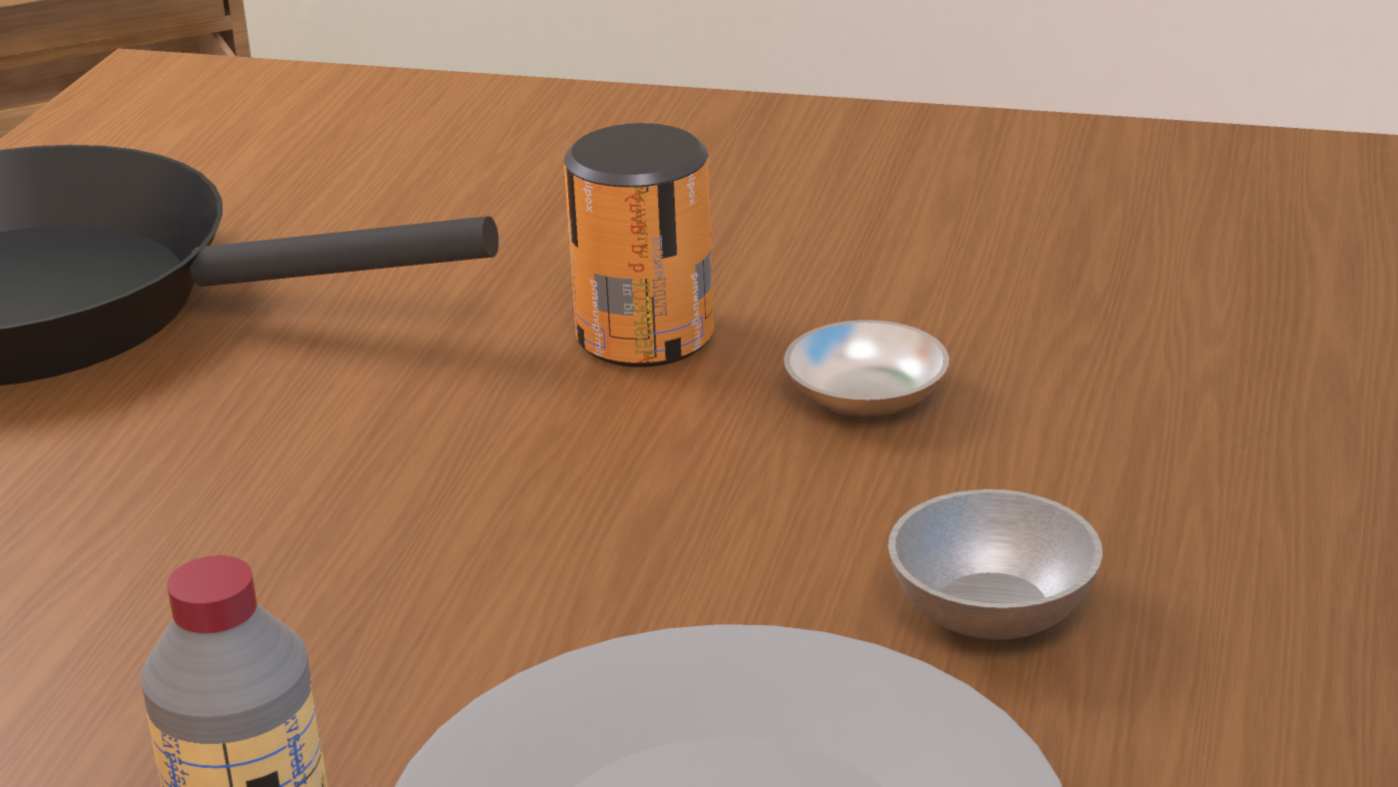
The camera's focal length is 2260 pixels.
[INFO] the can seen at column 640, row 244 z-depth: 114.2 cm
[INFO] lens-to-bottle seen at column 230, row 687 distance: 79.6 cm
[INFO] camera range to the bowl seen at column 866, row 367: 116.4 cm
